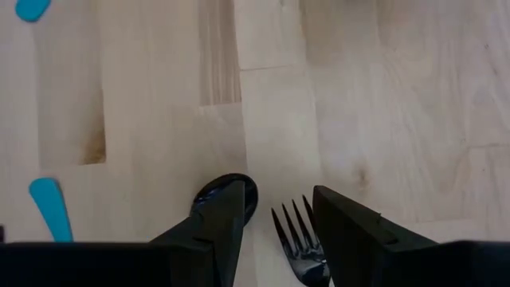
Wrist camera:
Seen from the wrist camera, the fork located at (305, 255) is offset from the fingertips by 2.0 centimeters right.
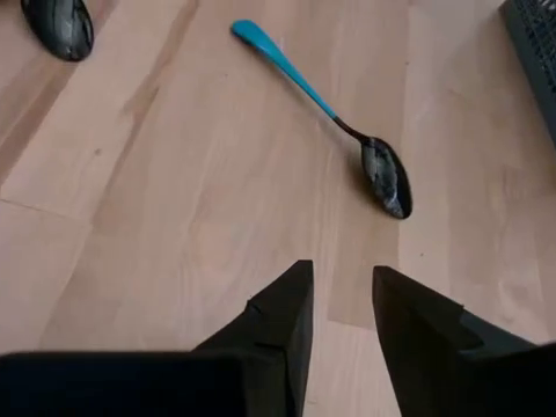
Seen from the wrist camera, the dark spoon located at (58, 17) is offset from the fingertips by 16.1 centimeters left.
